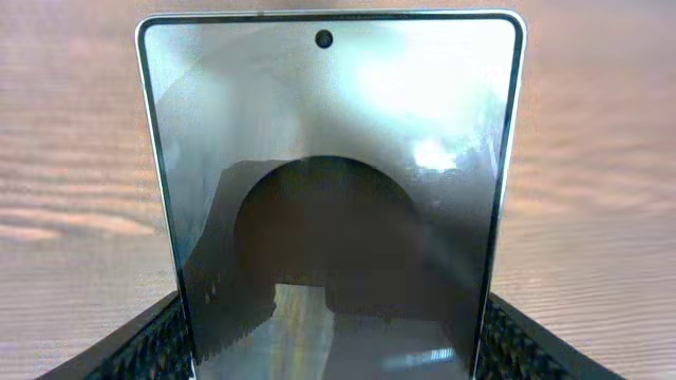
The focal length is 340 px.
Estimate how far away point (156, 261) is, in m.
0.24
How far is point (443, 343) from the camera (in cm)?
9.3
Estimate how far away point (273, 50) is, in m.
0.07
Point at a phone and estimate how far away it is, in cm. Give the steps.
Position in the image: (332, 114)
Edge pixels: (163, 194), (502, 194)
Size in the image = 502 - 163 = 339 px
Physical size ≈ 8.2 cm
Distance from the camera = focal length × physical size / size in the image = 340 × 8.2 / 339 = 8.2 cm
